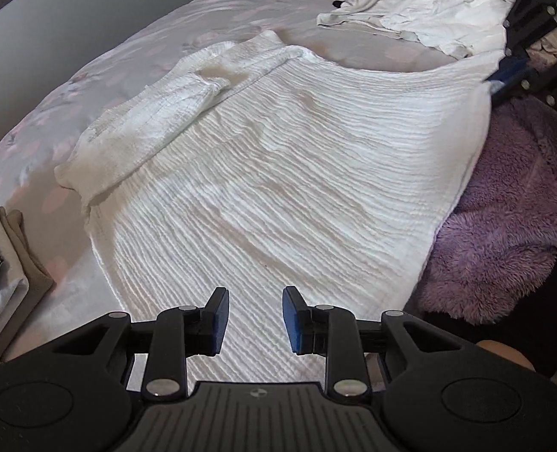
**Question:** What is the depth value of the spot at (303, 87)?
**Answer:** 472 mm.

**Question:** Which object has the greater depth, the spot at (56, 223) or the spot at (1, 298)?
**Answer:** The spot at (56, 223).

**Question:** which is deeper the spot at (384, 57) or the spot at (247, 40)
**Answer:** The spot at (247, 40).

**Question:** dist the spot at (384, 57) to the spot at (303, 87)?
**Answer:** 170 mm.

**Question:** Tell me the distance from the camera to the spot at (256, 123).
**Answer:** 442 mm.

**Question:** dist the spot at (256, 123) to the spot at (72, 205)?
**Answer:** 325 mm.

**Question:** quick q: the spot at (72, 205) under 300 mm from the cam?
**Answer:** No.

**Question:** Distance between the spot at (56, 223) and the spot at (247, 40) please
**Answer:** 539 mm.

